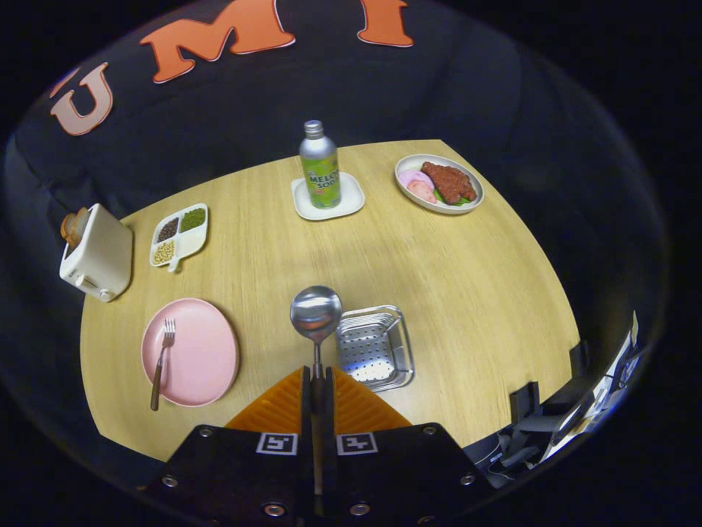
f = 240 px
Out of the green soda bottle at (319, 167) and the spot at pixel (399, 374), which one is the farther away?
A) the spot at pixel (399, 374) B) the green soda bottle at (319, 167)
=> B
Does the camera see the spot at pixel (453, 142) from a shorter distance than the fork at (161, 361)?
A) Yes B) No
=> B
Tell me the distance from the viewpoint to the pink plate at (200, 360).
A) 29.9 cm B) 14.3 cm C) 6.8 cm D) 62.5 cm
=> A
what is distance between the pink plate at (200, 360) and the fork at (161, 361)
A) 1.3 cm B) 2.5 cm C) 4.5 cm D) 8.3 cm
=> D
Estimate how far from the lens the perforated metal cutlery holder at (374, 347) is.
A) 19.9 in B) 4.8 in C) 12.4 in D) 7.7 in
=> C
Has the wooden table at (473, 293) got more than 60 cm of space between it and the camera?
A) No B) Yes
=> A
